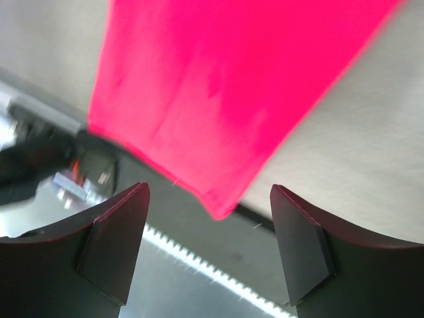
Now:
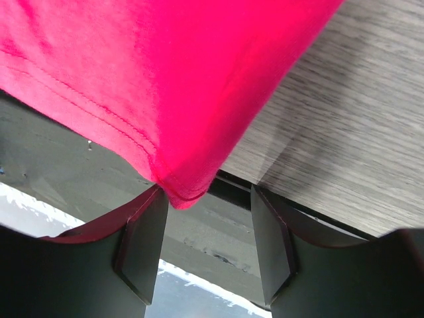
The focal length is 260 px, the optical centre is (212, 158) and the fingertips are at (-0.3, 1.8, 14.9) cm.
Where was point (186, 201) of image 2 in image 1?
[219, 213]
